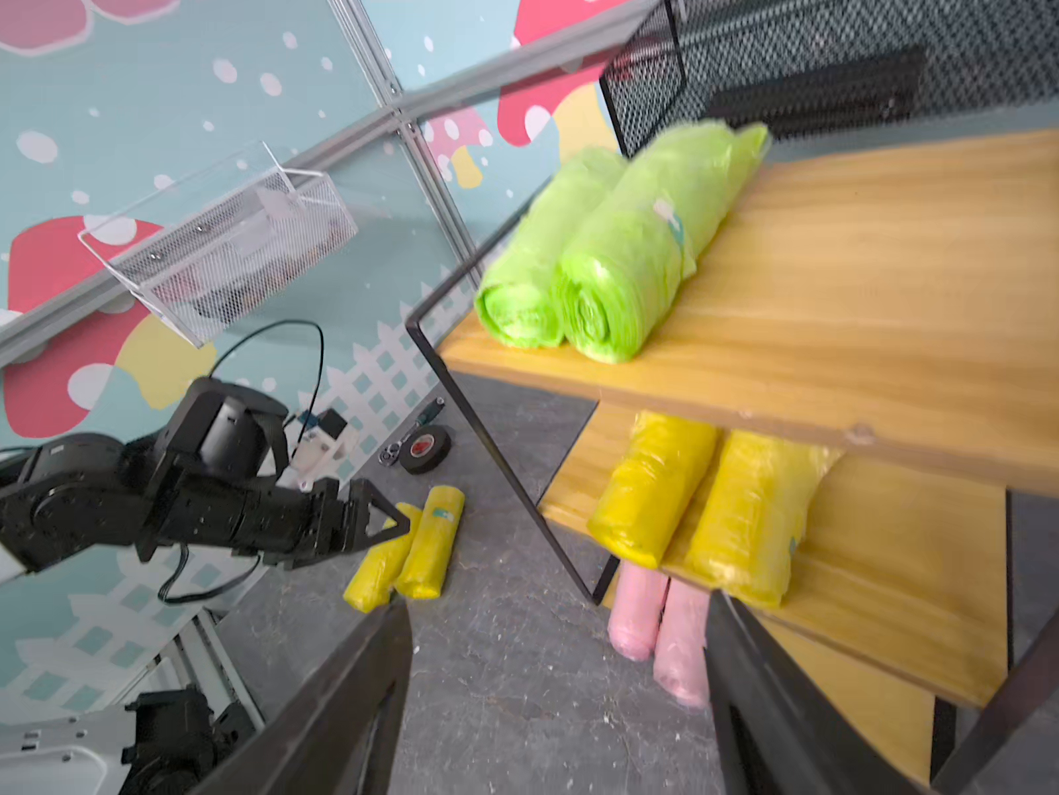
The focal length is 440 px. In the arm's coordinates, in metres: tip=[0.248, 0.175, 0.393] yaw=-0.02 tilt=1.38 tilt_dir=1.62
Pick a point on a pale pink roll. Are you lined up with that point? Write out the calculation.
Pale pink roll: at (643, 583)
Going straight down, the gripper lands at: (600, 704)
Error right in the image ~ -0.020 m (measured in the arm's xy plane; from this camera angle, the point appears right of the landing spot)
Error up in the image ~ 0.181 m
Image right, in the arm's axes = (cos(yaw), sin(yaw)) = (cos(-0.02), sin(-0.02)) = (1.000, -0.020)
Image up, in the arm's axes = (-sin(yaw), cos(yaw)) = (0.020, 1.000)
Move = error right * image right + error up * image up = -0.020 * (1.000, -0.020) + 0.181 * (0.020, 1.000) = (-0.016, 0.181) m
Goal = tip + move = (0.248, 0.175) + (-0.016, 0.181) = (0.232, 0.356) m
Length of the move = sqrt((-0.016)**2 + 0.181**2) = 0.182 m
Lined up (within 0.02 m)? 0.182 >= 0.02, so no
